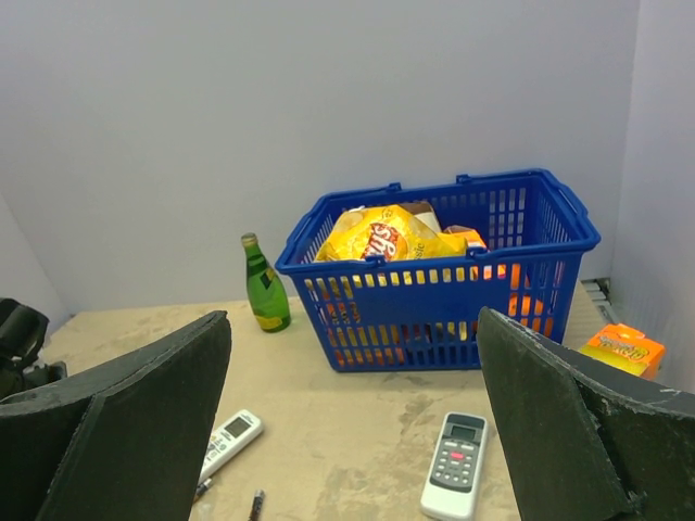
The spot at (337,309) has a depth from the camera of 23.2 inches.
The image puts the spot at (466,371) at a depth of 24.3 inches.
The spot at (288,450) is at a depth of 21.6 inches.
